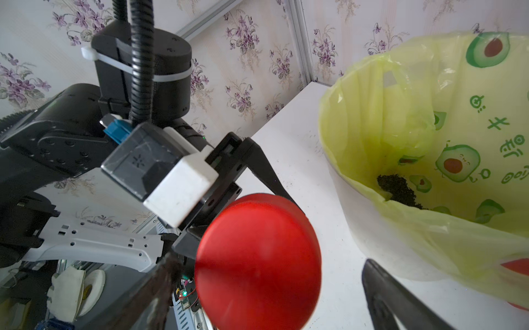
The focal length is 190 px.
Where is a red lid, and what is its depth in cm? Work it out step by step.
Location: (258, 267)
Endpoints: (196, 261), (321, 261)
Size in pixels = 321 - 196 = 125 px
Actual size ≈ 6.5 cm
Distance = focal length × actual size / size in pixels = 190 × 6.5 / 125 = 9.9 cm
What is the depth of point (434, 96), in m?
0.277
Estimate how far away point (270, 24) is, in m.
0.668
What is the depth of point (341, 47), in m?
0.645
